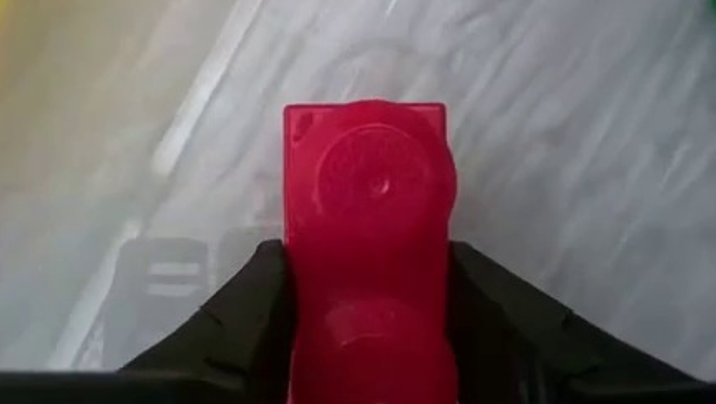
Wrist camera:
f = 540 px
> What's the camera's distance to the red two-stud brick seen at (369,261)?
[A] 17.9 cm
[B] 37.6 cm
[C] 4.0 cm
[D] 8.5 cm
D
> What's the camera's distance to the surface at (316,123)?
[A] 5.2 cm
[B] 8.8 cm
B
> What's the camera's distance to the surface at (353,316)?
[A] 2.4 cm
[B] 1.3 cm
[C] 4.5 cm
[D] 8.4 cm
D
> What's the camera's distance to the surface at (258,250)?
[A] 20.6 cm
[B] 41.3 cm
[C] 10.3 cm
C
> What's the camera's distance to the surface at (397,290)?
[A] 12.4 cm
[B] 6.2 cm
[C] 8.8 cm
C
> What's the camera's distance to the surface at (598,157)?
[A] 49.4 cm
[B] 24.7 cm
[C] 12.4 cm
C
